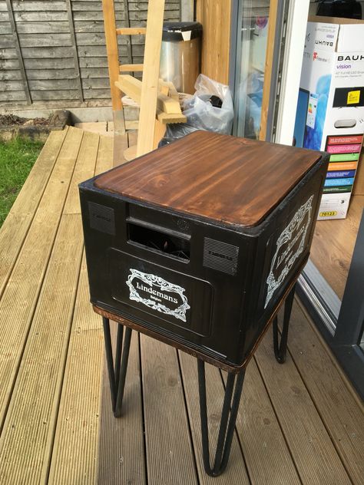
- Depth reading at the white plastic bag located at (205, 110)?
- About 8.8 feet
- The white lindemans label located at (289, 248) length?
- About 0.8 feet
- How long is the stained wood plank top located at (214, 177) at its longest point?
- About 1.5 feet
